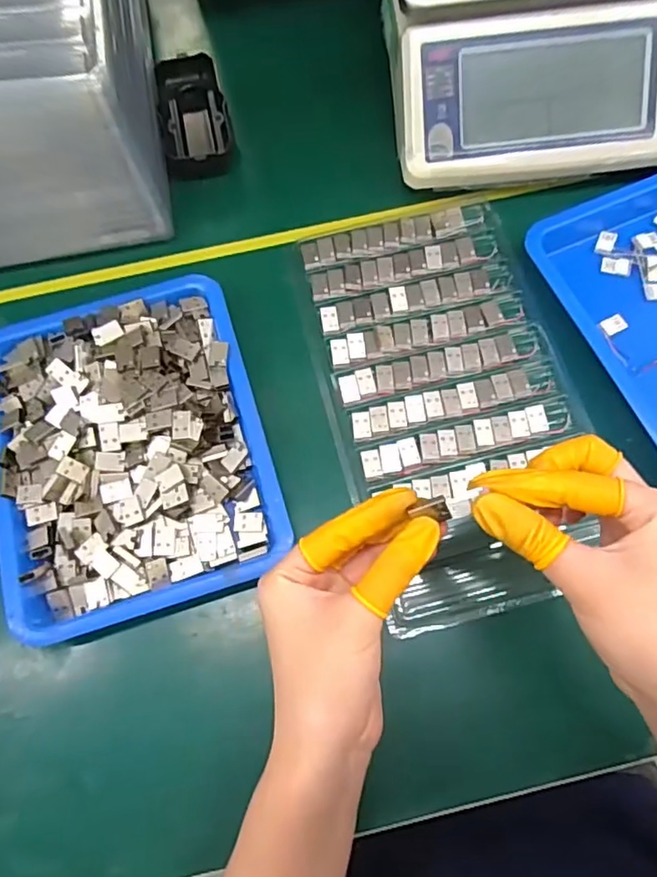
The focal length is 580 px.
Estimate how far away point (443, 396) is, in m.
0.396
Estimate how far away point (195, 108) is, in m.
0.468
